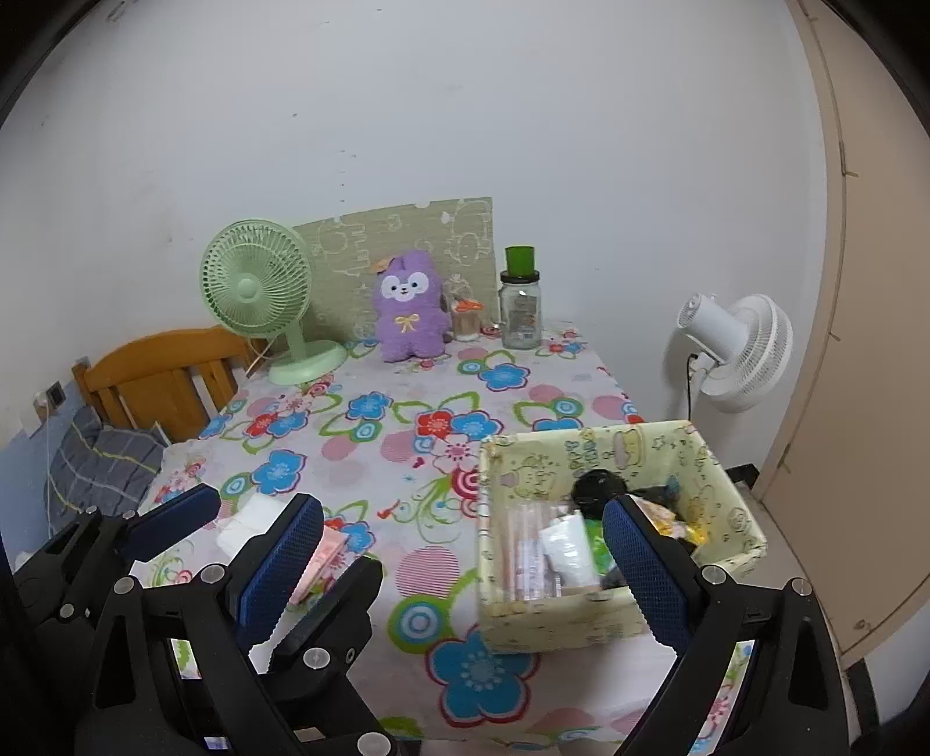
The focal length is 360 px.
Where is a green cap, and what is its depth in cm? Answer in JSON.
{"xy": [520, 260], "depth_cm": 57.9}
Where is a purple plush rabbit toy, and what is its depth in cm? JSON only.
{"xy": [407, 308], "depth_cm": 63.3}
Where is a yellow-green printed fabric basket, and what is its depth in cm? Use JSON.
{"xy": [604, 616], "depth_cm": 17.2}
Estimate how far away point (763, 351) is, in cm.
51.4
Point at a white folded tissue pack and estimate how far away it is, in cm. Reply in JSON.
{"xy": [247, 517], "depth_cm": 32.4}
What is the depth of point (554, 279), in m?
0.724
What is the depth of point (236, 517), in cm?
32.2
